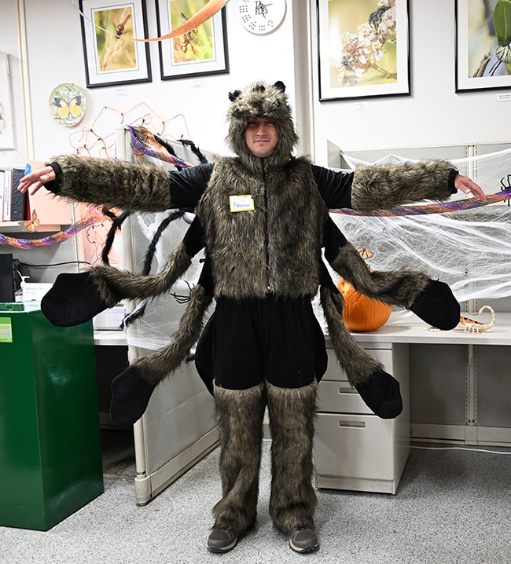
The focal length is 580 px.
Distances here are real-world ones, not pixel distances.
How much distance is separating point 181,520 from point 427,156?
2.03 m

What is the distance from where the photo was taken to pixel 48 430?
2.22 meters

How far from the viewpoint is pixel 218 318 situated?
2000 mm

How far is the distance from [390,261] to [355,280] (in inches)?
27.7

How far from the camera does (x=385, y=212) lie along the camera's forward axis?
229 centimetres

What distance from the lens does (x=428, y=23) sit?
9.28ft

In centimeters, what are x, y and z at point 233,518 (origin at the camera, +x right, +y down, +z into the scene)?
(-8, 83, 203)

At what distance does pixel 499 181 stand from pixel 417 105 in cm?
57

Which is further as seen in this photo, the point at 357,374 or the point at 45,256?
the point at 45,256

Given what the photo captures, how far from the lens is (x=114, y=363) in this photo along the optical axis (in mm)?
3379

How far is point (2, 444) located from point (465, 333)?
1861 millimetres

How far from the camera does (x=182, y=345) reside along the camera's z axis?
2.06 metres

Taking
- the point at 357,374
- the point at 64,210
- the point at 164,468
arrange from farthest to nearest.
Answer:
the point at 64,210
the point at 164,468
the point at 357,374

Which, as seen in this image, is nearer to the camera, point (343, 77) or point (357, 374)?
point (357, 374)

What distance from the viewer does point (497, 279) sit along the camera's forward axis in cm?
251

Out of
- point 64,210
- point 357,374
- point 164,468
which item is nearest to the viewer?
point 357,374

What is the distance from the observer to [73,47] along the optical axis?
331 centimetres

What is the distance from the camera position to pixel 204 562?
194 centimetres

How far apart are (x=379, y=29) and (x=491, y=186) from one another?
0.97 metres

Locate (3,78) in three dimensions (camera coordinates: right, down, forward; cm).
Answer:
(-148, -120, 339)

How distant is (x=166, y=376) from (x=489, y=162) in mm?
1774

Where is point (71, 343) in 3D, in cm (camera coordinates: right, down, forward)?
(-76, 25, 237)

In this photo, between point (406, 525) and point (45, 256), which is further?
point (45, 256)
